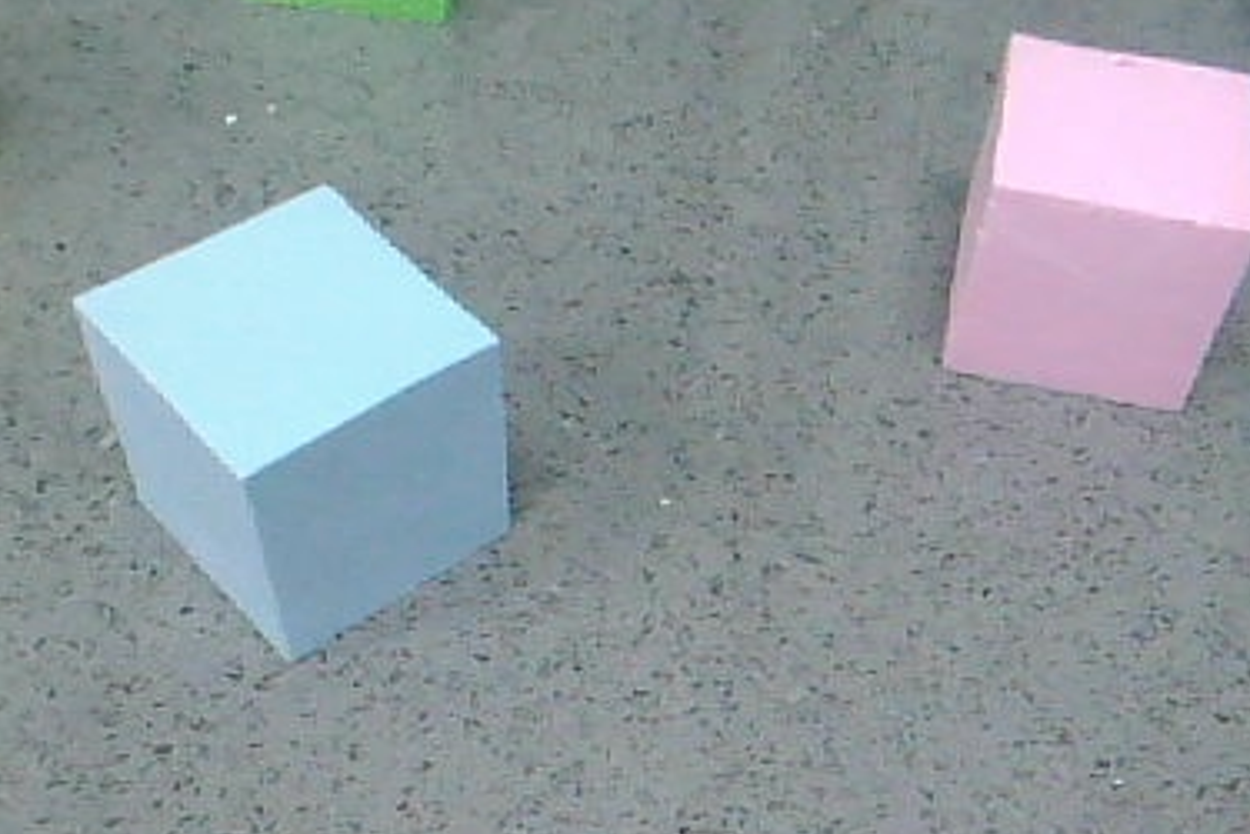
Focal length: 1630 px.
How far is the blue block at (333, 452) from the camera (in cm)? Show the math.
Actual span ≈ 8.4 cm
Edges: (232, 228), (399, 599)
Span in the image = √((399 - 232)² + (599 - 228)²) = 407 px
Depth = focal length · actual span / span in the image = 1630 · 8.4 / 407 = 33.6 cm
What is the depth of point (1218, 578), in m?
0.388
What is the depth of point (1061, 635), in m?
0.374
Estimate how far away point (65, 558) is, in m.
0.362
